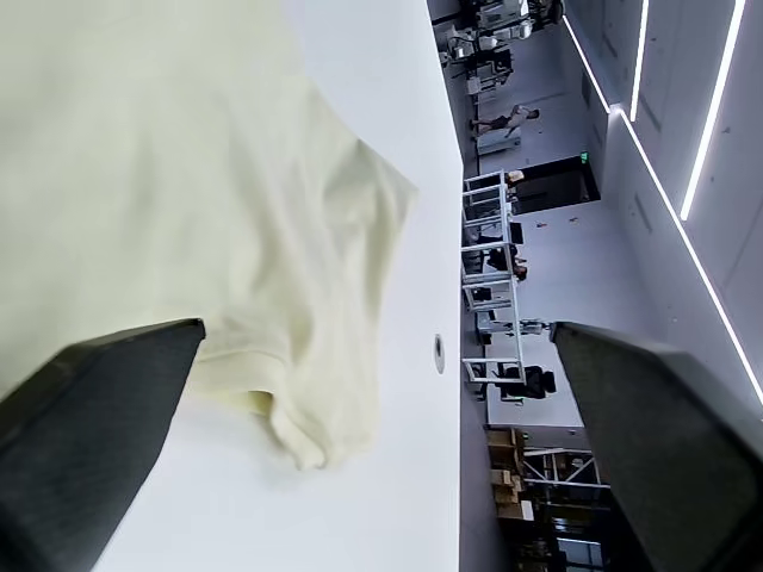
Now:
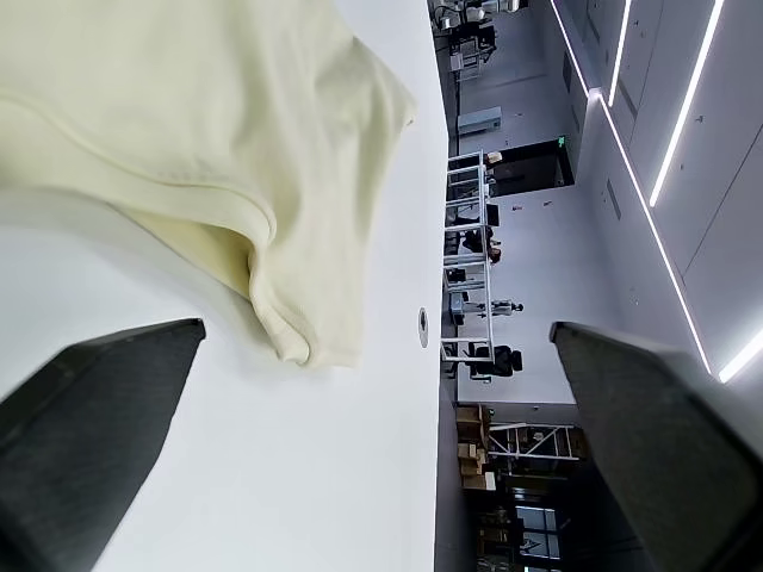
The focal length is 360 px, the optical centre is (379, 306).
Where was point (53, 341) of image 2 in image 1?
hidden
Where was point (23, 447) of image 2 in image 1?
on the gripper
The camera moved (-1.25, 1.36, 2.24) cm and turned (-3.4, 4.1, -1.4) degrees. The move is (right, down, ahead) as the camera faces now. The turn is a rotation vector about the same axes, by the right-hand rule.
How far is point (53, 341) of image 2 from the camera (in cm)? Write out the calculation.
In image 1: hidden, so can't triangulate
Depth ≈ 8.6 cm
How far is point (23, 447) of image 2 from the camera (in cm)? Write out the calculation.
In image 1: it moves with the camera, so can't triangulate
Depth ≈ 4.9 cm
